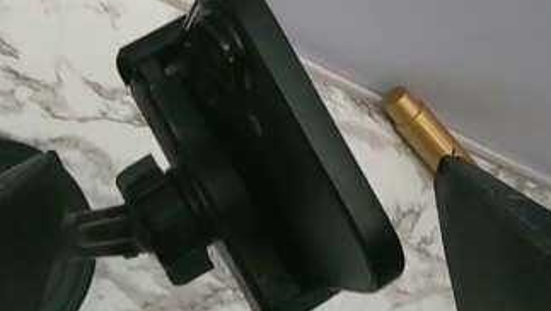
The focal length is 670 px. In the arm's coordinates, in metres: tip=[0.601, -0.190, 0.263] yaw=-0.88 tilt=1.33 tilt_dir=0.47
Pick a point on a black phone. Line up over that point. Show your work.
Black phone: at (260, 156)
Spot straight below the gripper: (249, 174)
Gap right in the image ≈ 0.001 m
Gap up in the image ≈ 0.004 m
Image right, in the arm's axes = (cos(yaw), sin(yaw)) = (cos(-0.88), sin(-0.88)) = (0.637, -0.771)
Image up, in the arm's axes = (-sin(yaw), cos(yaw)) = (0.771, 0.637)
Move = gap right × image right + gap up × image up = 0.001 × (0.637, -0.771) + 0.004 × (0.771, 0.637) = (0.004, 0.002) m
Target = tip + move = (0.601, -0.190) + (0.004, 0.002) = (0.605, -0.188) m
Distance to move = √(0.004² + 0.002²) = 0.004 m
Already lined up (within 0.02 m)? 0.004 < 0.02, so yes
